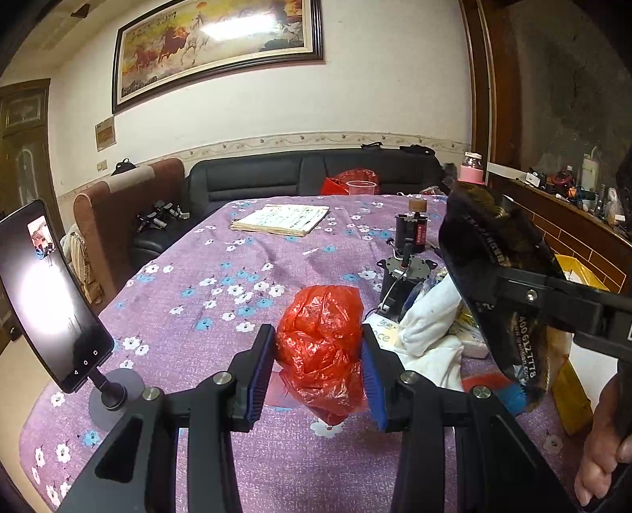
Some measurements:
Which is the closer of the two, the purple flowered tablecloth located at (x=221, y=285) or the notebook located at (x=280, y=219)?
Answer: Going with the purple flowered tablecloth.
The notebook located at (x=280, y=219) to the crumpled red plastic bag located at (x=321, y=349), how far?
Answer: Roughly 0.509m in a straight line.
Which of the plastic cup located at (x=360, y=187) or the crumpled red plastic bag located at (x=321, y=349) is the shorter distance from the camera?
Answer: The crumpled red plastic bag is in front.
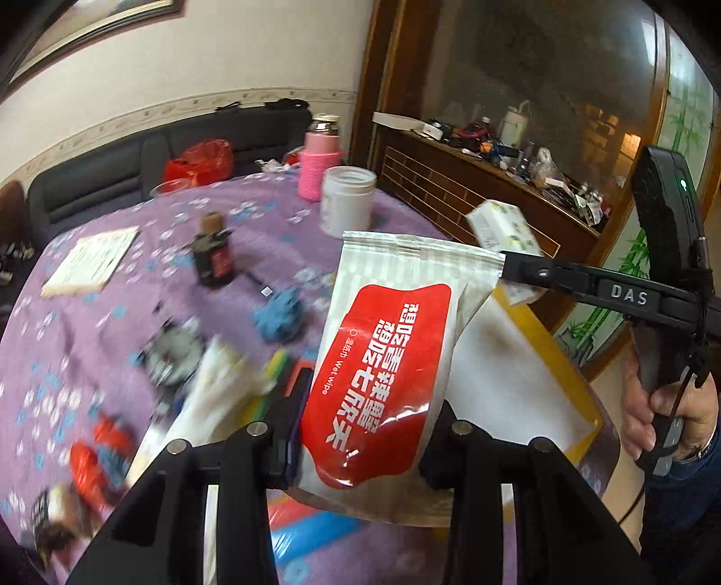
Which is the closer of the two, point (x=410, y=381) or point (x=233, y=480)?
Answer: Going with point (x=233, y=480).
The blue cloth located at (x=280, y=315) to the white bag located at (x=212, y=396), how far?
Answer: Roughly 0.128m in a straight line.
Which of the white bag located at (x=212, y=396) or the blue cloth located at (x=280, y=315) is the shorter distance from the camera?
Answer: The white bag is in front.
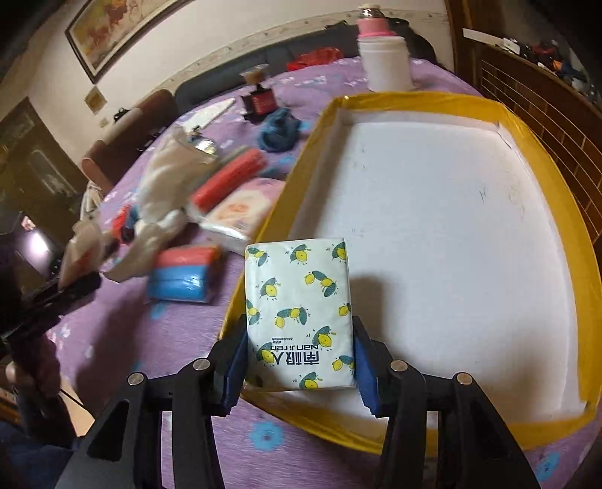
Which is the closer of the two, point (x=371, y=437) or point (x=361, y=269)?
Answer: Going with point (x=371, y=437).
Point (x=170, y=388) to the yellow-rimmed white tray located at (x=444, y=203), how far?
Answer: Roughly 0.208m in a straight line.
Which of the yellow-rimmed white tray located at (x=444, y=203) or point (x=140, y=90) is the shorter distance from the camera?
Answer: The yellow-rimmed white tray located at (x=444, y=203) is in front.
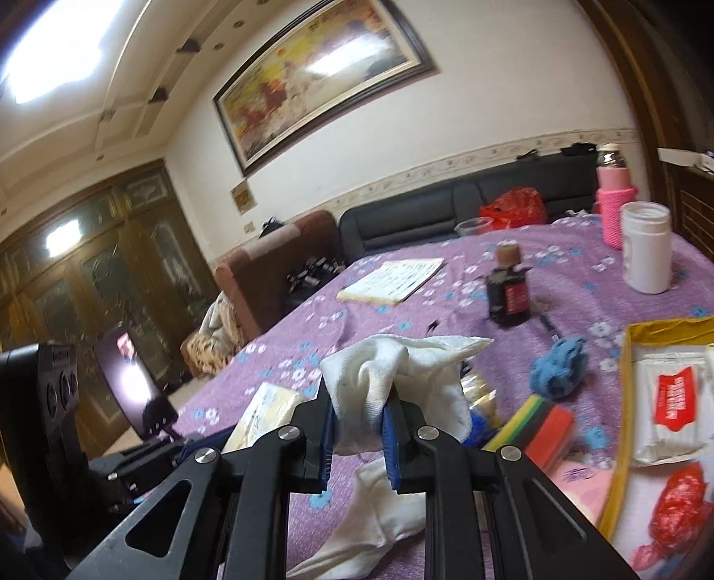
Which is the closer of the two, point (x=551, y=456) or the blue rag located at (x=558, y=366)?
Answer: Going with point (x=551, y=456).
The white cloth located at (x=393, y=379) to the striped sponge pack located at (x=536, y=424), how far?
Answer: Roughly 0.123m in a straight line.
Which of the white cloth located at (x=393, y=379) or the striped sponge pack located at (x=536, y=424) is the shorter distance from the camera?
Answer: The white cloth is in front.
